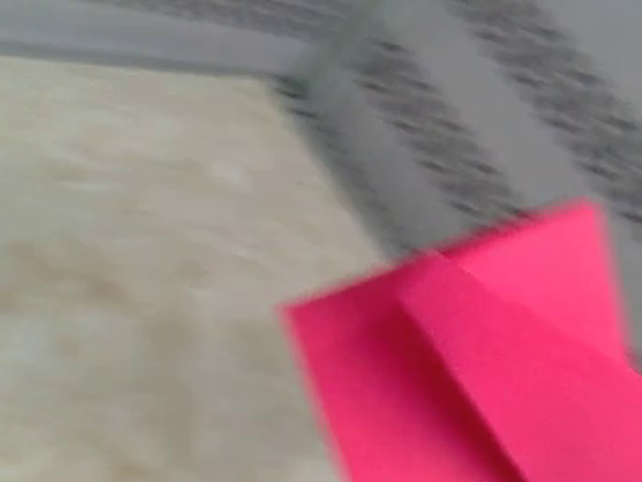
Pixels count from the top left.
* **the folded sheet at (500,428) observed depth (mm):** 201
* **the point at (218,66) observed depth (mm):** 769
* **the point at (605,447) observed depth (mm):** 212
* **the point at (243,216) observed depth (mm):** 642
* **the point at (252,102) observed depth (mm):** 775
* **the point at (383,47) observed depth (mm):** 849
